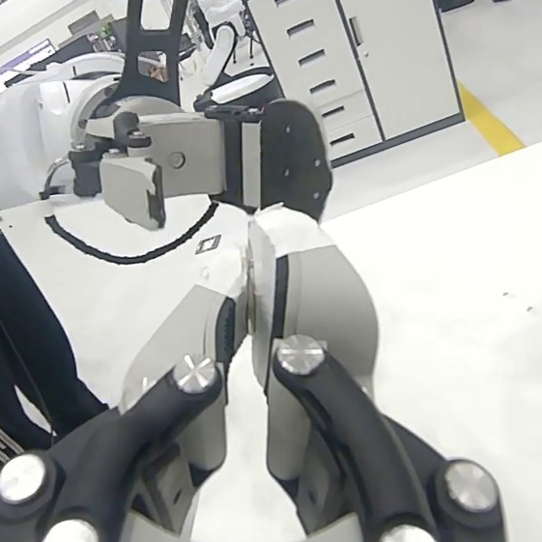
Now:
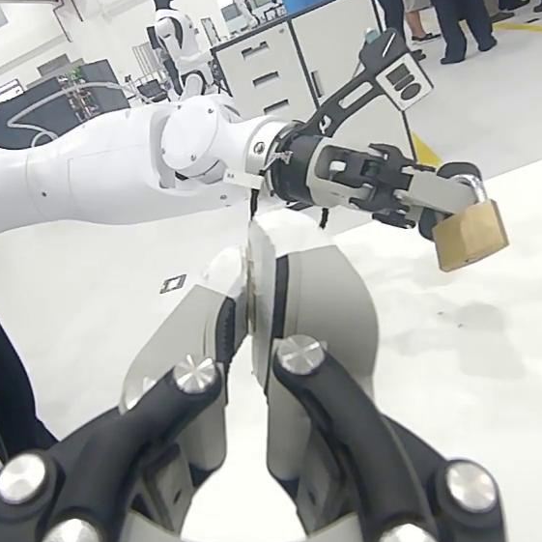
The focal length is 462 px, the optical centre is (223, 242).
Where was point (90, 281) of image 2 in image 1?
[126, 243]
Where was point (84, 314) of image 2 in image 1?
[121, 276]
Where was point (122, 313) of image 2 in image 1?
[157, 275]
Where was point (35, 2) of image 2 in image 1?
out of view
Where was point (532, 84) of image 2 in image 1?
out of view
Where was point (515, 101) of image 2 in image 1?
out of view
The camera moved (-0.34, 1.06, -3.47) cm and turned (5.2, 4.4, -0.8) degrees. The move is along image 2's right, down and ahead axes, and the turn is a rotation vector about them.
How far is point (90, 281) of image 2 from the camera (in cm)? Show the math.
Match in image 1: (126, 243)
Lens distortion: small
With the camera's turn undone = (126, 243) rotated by (-5.2, -4.4, 0.8) degrees = (87, 284)
Disparity in x = 87 - 90 = -3 px, too small to triangulate
Depth ≈ 280.9 cm
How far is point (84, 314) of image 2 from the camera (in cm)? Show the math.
Match in image 1: (121, 276)
Lens distortion: small
With the camera's turn undone = (121, 276) rotated by (-5.2, -4.4, 0.8) degrees = (81, 318)
Disparity in y = 318 - 314 = 4 px, too small to triangulate
Depth ≈ 246.8 cm
